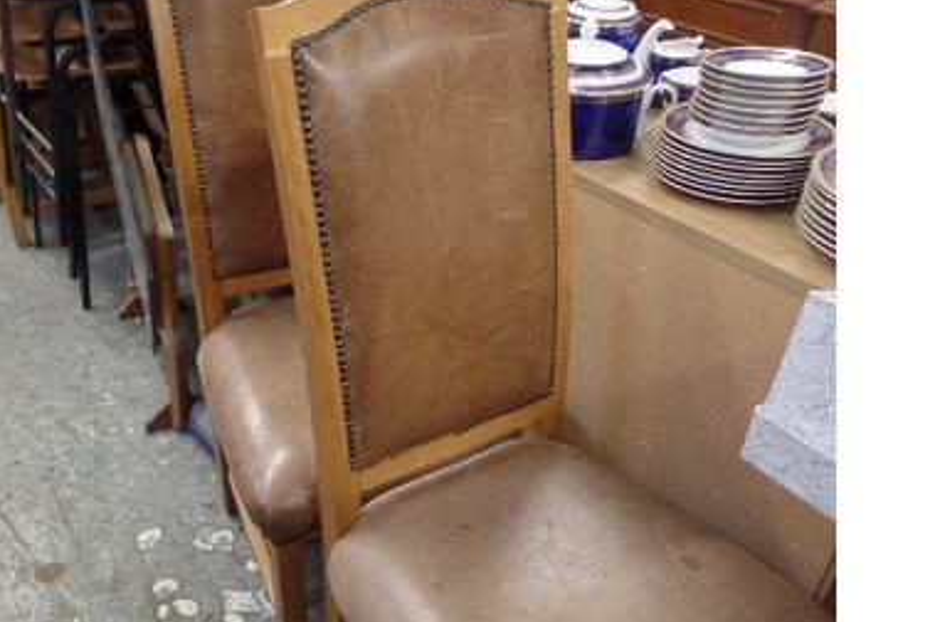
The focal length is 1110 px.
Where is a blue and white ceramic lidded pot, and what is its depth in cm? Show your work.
Position in the image: (608, 92)
Endpoints: (598, 159), (613, 43)
Apparent size = sqrt((613 - 598)**2 + (159 - 43)**2) = 117 px
Physical size ~ 14.4 cm
Distance from the camera = focal length * physical size / apparent size = 1110 * 14.4 / 117 = 136.6 cm
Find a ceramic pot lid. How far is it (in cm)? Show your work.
Position in the image: (600, 60)
Endpoints: (568, 45), (642, 80)
Apparent size = sqrt((642 - 568)**2 + (80 - 45)**2) = 82 px
Physical size ~ 10.0 cm
Distance from the camera = focal length * physical size / apparent size = 1110 * 10.0 / 82 = 135.4 cm
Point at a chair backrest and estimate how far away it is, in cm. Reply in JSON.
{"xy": [423, 208], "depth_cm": 116.6}
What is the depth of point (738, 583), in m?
1.215
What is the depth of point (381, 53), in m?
1.101
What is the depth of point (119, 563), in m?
1.918
